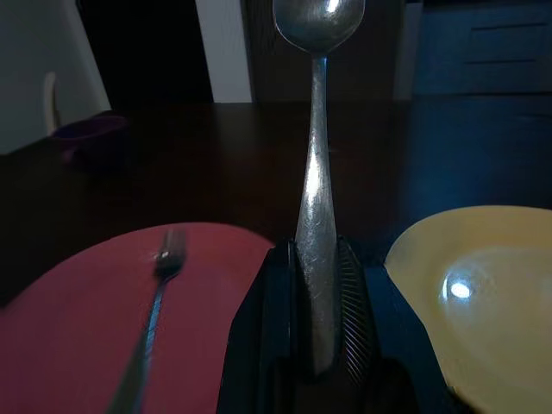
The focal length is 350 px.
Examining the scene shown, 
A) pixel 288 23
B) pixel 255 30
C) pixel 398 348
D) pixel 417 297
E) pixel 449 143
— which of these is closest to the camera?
pixel 398 348

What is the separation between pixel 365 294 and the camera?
0.245 feet

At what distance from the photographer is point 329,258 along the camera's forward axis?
92 mm

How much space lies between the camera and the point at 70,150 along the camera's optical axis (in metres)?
0.454

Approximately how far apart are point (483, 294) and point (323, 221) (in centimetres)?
17.8

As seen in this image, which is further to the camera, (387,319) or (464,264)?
(464,264)

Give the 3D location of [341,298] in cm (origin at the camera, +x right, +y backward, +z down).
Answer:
(1.6, -8.5, 2.3)

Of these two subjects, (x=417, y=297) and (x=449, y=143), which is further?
(x=449, y=143)

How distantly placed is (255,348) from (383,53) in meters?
1.089

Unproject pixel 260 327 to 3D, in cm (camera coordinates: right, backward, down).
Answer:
(-0.3, -7.1, 2.5)

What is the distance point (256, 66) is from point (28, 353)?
1.033m

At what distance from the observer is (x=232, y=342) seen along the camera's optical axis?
70 mm

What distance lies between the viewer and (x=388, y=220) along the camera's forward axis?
12.68 inches

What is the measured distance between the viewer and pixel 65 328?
0.234m

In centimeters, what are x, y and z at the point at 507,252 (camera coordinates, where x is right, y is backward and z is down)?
(16.4, -24.6, 3.5)

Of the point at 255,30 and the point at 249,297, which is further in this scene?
the point at 255,30

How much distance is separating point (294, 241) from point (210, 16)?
1.117 meters

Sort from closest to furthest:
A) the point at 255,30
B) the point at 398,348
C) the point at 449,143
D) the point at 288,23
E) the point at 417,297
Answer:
1. the point at 398,348
2. the point at 288,23
3. the point at 417,297
4. the point at 449,143
5. the point at 255,30

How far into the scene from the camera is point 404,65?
1.015 m

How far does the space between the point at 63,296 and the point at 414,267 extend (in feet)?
0.825

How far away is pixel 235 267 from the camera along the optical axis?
0.259 metres

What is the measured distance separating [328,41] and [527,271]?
20.6 centimetres

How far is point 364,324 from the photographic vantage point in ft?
0.236
